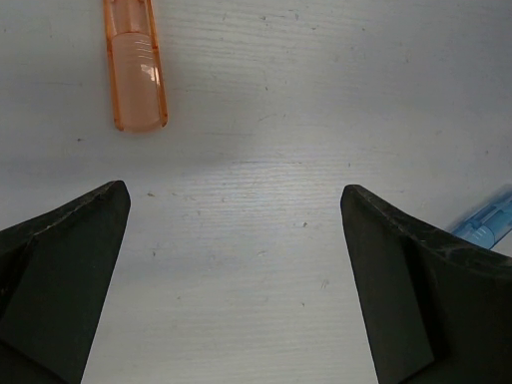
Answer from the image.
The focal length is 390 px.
gripper advance to level with the orange highlighter cap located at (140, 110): 2.2 inches.
the orange highlighter cap horizontal offset from tool tip: Left: 1.9 inches.
